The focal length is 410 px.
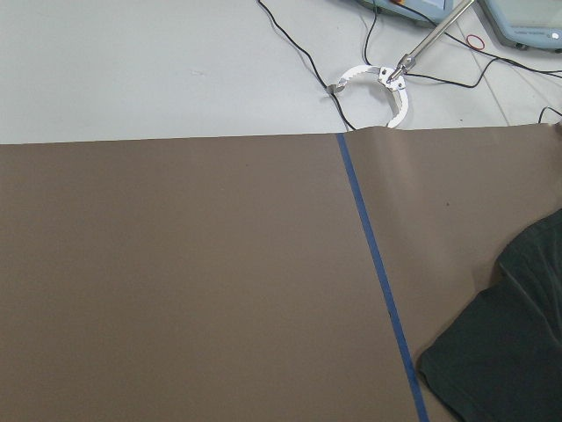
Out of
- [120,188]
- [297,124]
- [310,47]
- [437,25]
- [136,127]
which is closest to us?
[120,188]

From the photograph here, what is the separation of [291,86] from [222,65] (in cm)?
11.8

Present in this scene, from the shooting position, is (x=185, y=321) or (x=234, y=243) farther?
(x=234, y=243)

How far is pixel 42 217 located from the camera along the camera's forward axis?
402 mm

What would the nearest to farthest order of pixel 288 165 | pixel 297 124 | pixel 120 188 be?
pixel 120 188, pixel 288 165, pixel 297 124

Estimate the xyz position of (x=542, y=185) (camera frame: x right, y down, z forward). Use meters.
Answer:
(0.364, -0.040, 0.568)

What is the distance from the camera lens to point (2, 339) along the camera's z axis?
35.1 centimetres

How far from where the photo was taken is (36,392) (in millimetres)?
340

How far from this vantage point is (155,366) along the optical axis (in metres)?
0.37

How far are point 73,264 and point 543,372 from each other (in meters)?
0.51

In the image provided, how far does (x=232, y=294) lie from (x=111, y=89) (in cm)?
38.9

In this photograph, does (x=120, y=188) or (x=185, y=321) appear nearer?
(x=185, y=321)

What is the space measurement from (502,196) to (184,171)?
0.41 m

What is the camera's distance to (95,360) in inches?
14.16

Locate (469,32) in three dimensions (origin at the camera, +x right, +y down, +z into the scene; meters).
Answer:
(0.396, -0.380, 0.858)

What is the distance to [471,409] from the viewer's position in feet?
1.35

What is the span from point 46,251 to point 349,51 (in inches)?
23.89

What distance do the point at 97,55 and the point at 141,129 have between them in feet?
0.50

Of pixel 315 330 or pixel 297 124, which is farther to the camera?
pixel 297 124

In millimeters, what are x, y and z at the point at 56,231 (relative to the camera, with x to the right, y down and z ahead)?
(-220, 18, 400)

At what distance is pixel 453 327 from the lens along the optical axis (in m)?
0.45

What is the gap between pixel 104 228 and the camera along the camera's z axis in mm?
411

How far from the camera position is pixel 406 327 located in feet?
1.43
